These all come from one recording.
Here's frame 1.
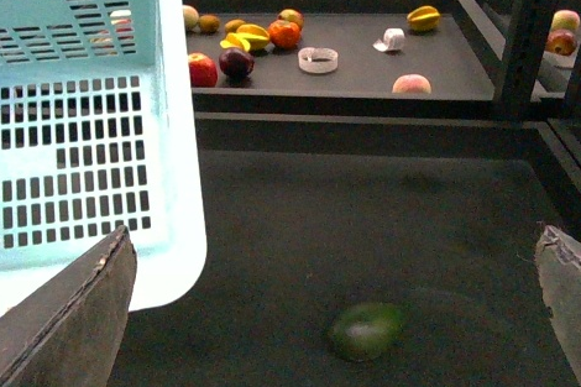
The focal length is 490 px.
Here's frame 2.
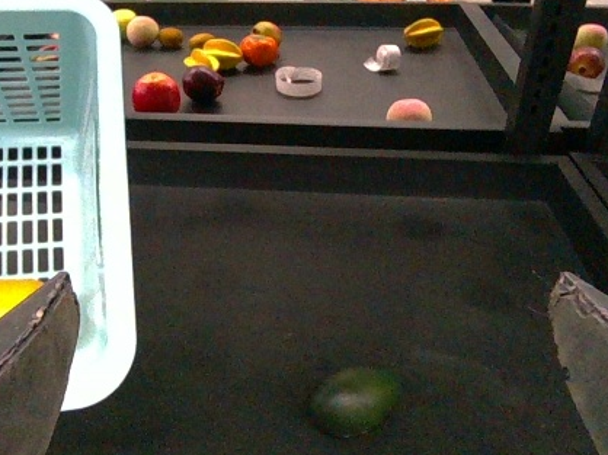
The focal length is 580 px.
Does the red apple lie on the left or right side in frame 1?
Left.
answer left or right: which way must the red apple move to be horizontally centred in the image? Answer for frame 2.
Right.
